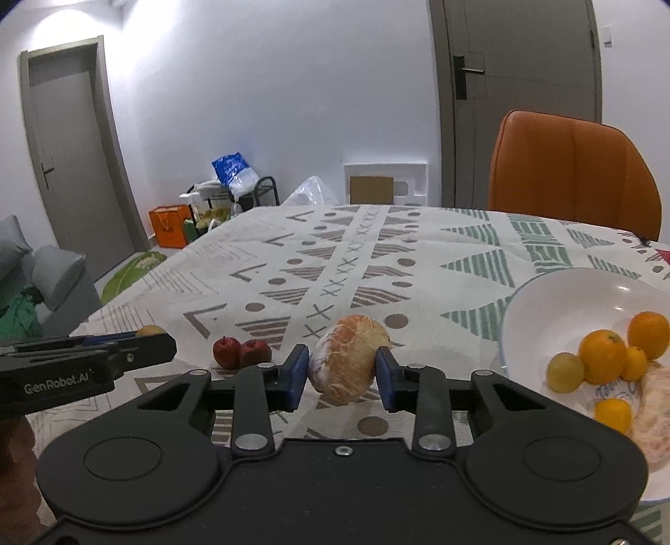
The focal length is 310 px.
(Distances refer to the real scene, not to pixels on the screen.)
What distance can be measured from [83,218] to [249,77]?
5.575 ft

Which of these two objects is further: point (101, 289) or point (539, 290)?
point (101, 289)

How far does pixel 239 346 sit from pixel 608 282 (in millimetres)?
311

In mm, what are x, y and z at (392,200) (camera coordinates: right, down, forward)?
(260, -413, 1642)

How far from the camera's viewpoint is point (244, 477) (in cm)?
4.6

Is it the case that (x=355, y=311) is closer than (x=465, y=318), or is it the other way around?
(x=465, y=318)

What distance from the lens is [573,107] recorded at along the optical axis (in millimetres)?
1067

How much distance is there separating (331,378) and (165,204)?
271.7 centimetres

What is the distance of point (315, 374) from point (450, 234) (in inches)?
11.48

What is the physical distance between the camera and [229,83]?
1599 millimetres

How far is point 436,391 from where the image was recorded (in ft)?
0.260

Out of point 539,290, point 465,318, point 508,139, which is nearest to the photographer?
point 539,290

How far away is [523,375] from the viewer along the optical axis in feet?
0.514

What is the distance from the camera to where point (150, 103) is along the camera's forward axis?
5.959ft

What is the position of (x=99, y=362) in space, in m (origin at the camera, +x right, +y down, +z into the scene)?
(-0.114, 0.040, 0.108)

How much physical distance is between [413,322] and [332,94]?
1.609 meters

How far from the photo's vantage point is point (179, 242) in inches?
88.60

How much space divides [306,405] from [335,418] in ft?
0.072

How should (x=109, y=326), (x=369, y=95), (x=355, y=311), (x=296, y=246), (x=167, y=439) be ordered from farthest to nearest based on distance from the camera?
(x=369, y=95)
(x=296, y=246)
(x=109, y=326)
(x=355, y=311)
(x=167, y=439)

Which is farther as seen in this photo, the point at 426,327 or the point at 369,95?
the point at 369,95

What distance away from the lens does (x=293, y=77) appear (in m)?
1.483

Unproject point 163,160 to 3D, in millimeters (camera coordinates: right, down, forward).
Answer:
(-1437, -925, 2061)

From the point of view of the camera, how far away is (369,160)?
1.626 metres
